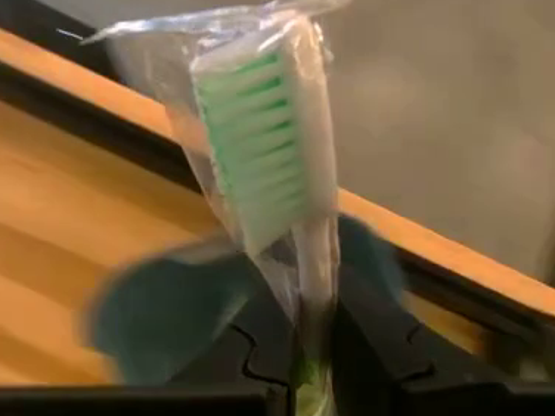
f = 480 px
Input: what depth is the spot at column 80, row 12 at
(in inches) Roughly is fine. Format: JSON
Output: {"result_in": 49}
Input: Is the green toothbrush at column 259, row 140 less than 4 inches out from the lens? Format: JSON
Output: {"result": true}
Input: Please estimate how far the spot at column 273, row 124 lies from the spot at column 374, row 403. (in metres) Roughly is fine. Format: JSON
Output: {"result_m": 0.04}
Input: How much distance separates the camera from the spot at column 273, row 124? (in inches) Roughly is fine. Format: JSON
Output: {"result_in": 3}
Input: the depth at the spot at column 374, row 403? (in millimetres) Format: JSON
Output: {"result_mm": 66}
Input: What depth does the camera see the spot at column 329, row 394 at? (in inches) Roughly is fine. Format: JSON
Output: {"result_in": 4}
